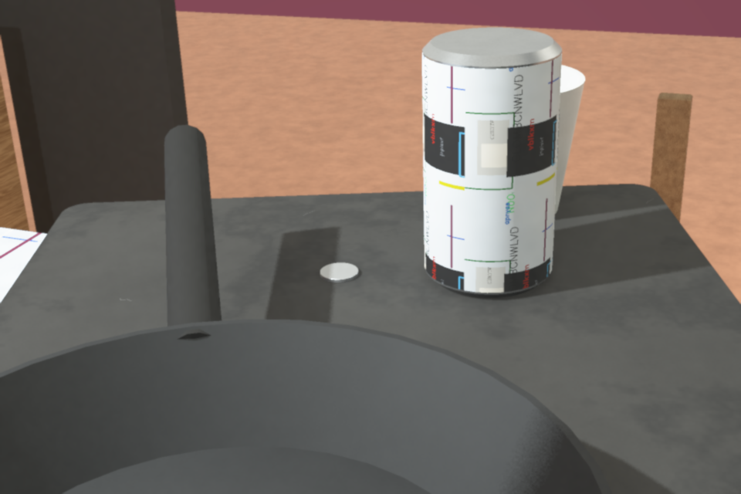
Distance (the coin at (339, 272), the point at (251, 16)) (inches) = 189
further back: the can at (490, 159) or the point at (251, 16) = point at (251, 16)
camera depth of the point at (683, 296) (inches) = 20
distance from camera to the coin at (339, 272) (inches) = 21
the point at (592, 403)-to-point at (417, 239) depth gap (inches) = 6
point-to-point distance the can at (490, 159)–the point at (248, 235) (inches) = 7
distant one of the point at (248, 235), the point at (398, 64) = point at (398, 64)
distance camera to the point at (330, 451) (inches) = 15
